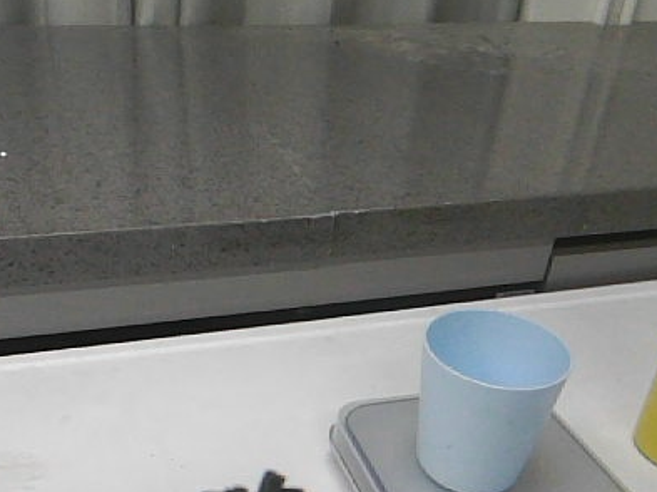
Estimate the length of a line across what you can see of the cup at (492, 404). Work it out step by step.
True size ≈ 6.4 cm
Opposite edges: (421, 394), (550, 412)
Apparent size = √((550 - 421)² + (412 - 394)²) = 130 px
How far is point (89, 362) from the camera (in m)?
0.602
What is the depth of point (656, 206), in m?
0.703
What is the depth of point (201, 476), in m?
0.506
